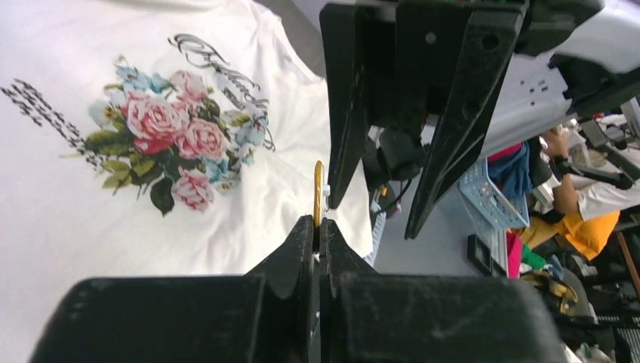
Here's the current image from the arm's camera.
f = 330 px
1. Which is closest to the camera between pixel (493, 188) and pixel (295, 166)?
Pixel (295, 166)
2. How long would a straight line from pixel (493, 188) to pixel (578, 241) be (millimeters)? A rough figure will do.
1017 mm
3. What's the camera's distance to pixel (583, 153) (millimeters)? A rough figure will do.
1260 mm
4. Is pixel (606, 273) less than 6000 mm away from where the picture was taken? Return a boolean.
True
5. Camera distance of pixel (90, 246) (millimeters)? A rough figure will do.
306 mm
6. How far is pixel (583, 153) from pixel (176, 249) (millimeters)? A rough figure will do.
1503 mm
